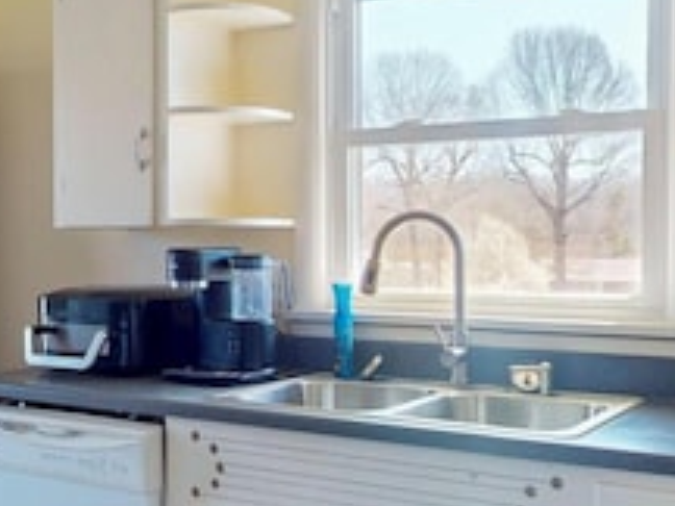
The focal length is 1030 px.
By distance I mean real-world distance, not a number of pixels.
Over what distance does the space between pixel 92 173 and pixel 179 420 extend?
0.83 meters

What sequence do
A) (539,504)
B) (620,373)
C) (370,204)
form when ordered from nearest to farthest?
(539,504) < (620,373) < (370,204)

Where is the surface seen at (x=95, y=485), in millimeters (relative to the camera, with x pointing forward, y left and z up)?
(2294, 552, -530)

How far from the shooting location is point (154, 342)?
262 centimetres

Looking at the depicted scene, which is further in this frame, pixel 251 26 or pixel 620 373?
pixel 251 26

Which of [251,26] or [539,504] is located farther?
[251,26]

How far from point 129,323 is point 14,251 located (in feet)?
3.07

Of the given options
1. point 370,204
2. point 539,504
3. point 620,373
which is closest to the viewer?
point 539,504

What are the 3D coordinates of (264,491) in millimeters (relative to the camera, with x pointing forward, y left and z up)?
(2103, 154, -494)

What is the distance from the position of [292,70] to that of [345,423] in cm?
117

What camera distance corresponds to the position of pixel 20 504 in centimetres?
243

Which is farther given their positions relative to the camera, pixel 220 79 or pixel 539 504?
pixel 220 79

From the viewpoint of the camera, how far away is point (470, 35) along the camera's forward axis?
2.65 meters

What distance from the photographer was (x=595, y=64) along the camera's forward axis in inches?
98.0

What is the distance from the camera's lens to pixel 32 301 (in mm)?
3296

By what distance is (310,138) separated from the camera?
9.10ft

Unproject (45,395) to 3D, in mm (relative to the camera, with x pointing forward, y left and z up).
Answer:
(2389, 694, -337)

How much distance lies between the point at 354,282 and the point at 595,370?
696mm

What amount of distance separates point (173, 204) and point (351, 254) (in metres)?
0.50

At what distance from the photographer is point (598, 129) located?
8.10 feet

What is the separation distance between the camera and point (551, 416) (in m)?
2.30

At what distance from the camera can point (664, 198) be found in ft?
7.84

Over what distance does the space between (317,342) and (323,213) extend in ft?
1.14
